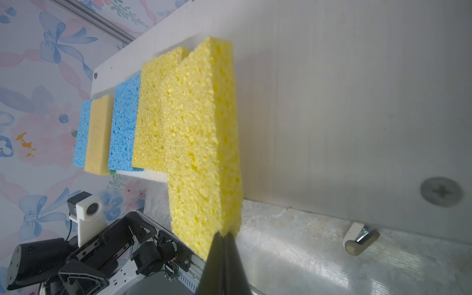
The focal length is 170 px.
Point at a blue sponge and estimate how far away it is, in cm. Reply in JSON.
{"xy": [126, 90], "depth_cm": 23.2}
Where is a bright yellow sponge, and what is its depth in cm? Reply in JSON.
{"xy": [197, 89], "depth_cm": 9.8}
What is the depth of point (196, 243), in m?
0.106
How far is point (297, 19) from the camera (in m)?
0.117
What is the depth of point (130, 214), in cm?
35.4
